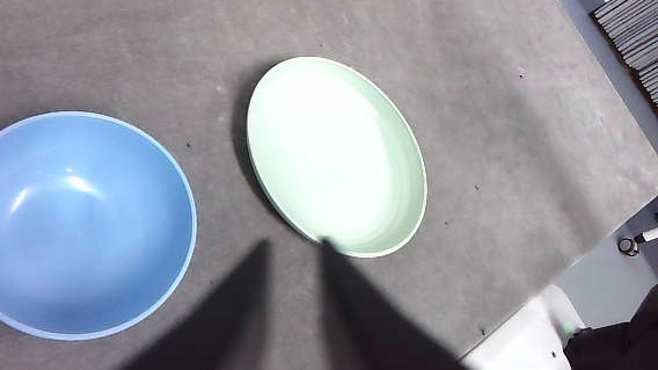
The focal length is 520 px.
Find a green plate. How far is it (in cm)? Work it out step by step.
Location: (337, 160)
Edges: (275, 66), (396, 248)
Size in the image = sqrt((396 - 275)^2 + (248 - 66)^2) = 219 px
Physical size ≈ 19.8 cm
Depth = focal length * physical size / size in the image = 520 * 19.8 / 219 = 47.0 cm
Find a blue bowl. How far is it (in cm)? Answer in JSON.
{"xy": [72, 219], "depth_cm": 34.7}
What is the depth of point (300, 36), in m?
0.564
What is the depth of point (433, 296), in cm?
49.4
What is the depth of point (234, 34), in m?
0.513
